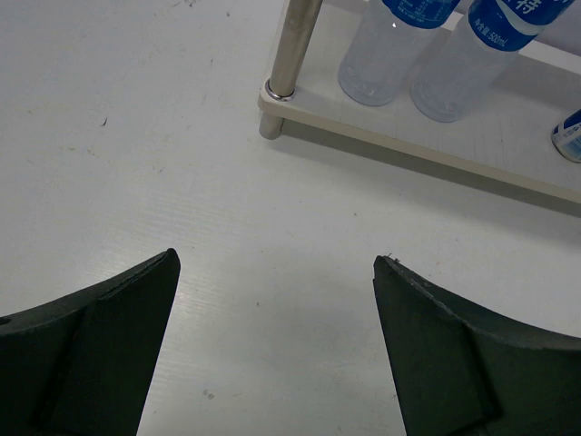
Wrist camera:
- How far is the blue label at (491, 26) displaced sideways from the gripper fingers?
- 6.5 inches to the right, approximately.
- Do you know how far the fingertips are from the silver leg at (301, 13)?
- 8.1 inches, roughly.
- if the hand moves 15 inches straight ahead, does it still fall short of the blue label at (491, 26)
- nope
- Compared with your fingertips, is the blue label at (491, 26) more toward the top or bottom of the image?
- The blue label at (491, 26) is closer to the top edge than the fingertips.
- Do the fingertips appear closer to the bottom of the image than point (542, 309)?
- Nope.
